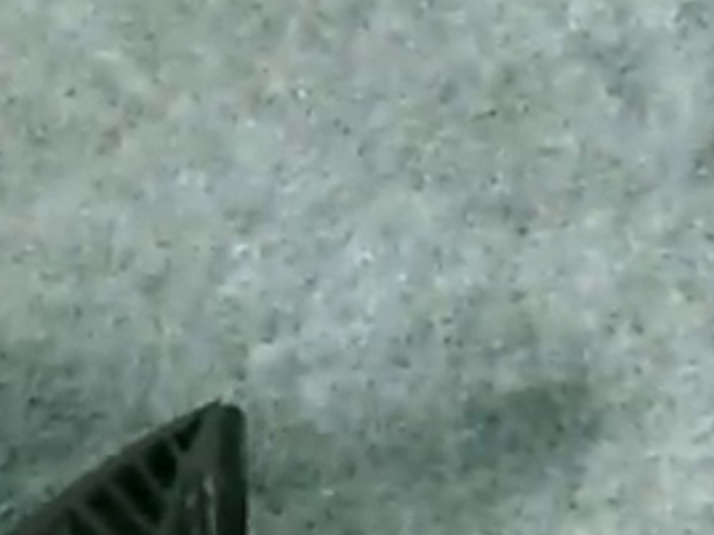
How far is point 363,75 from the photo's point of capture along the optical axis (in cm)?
16.5

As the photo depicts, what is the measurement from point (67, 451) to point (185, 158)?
42mm

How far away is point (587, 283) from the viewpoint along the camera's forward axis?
0.523ft

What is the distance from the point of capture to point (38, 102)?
0.165m

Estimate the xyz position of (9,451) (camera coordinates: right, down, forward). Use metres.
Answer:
(-0.045, 0.024, 0.157)

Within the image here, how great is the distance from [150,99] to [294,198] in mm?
25

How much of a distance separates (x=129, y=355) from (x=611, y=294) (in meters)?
0.064

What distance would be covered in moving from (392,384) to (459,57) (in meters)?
0.046

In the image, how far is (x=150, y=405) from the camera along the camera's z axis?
0.157 metres

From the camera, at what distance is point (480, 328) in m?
0.159

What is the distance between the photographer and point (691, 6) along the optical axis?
16.6 centimetres

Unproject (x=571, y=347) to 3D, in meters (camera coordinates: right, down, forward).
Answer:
(0.028, 0.010, 0.158)

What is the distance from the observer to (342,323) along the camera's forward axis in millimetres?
159

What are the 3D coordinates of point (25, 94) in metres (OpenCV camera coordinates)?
(-0.046, -0.024, 0.165)

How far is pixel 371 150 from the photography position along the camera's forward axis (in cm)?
16.3

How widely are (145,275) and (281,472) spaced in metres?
0.032

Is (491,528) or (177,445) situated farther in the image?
(491,528)

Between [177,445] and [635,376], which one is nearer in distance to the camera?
[177,445]

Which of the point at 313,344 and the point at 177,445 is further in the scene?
the point at 313,344

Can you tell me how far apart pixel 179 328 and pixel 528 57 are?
0.198 feet

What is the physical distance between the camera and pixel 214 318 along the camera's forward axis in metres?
0.159
